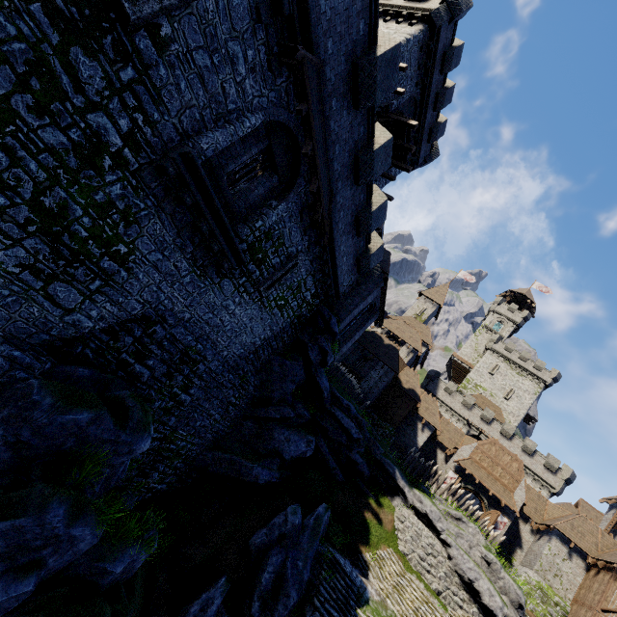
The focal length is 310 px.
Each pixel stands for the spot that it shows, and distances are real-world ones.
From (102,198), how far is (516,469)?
1501 inches

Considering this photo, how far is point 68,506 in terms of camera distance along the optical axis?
6887 mm

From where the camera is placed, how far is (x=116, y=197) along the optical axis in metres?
7.36

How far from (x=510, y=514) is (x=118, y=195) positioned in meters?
37.5

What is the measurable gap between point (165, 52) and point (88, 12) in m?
1.38

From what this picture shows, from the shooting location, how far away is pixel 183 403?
42.2 feet

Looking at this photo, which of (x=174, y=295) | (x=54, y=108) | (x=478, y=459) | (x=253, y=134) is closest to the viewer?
(x=54, y=108)

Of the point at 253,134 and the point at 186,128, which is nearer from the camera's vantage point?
the point at 186,128

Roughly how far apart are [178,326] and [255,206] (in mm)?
5064

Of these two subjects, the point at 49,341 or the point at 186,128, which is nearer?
the point at 186,128

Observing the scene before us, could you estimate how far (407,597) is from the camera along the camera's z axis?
17266mm

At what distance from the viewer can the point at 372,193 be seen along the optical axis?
14531mm

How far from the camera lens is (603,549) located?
26.2 m

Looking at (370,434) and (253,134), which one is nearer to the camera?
(253,134)

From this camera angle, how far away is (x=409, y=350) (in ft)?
123

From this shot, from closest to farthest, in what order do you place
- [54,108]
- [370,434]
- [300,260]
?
[54,108] → [300,260] → [370,434]

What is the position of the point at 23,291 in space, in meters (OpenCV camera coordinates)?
(-6.57, -0.39, 7.12)

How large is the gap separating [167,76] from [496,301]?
231ft

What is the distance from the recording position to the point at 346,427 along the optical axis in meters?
20.5

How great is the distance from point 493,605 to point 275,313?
2284 centimetres

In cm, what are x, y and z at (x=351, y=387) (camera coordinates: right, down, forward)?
(360, 659, 2588)

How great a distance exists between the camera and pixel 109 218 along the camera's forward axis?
24.7 feet

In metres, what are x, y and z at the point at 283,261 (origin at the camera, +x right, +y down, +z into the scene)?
(-1.06, -2.02, 13.34)
